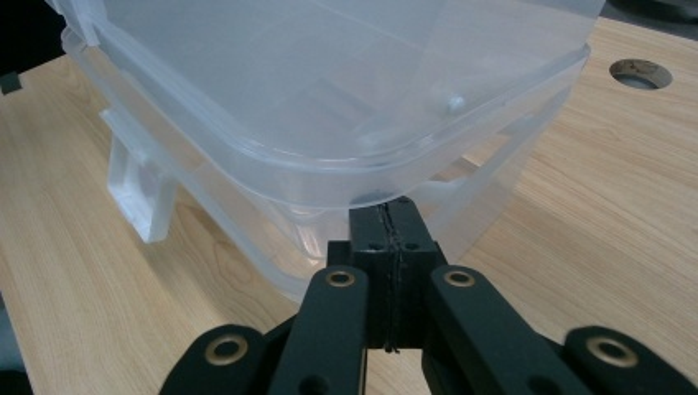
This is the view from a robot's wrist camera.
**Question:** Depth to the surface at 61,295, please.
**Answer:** Its depth is about 9.7 inches.

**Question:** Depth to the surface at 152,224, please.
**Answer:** Its depth is about 7.9 inches.

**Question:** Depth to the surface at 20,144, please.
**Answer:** Its depth is about 14.0 inches.

